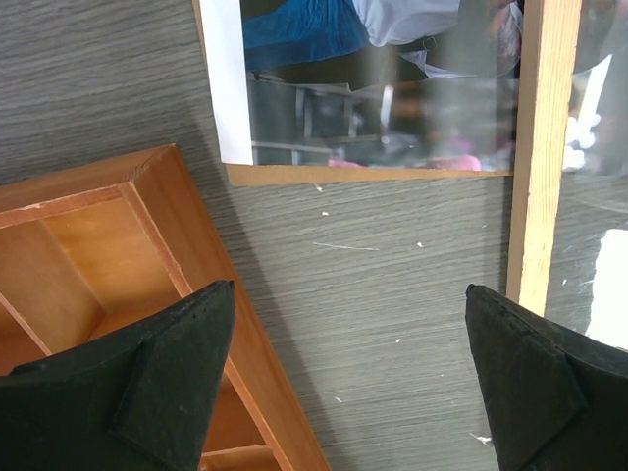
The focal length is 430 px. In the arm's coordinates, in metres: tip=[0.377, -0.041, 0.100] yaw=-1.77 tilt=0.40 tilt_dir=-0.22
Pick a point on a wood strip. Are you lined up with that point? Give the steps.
Wood strip: at (528, 245)
Where the gripper would land: (349, 199)
Gap right in the image ≈ 0.089 m
Gap up in the image ≈ -0.015 m
Image right, in the arm's axes = (cos(yaw), sin(yaw)) = (cos(-1.77), sin(-1.77)) = (-0.198, -0.980)
Image up, in the arm's axes = (-sin(yaw), cos(yaw)) = (0.980, -0.198)
Move = gap right * image right + gap up * image up = 0.089 * (-0.198, -0.980) + (-0.015) * (0.980, -0.198) = (-0.032, -0.084) m
New position = tip + move = (0.377, -0.041) + (-0.032, -0.084) = (0.345, -0.125) m
Length of the move = sqrt((-0.032)^2 + (-0.084)^2) = 0.090 m
Lined up (within 0.02 m)? 0.090 >= 0.02, so no
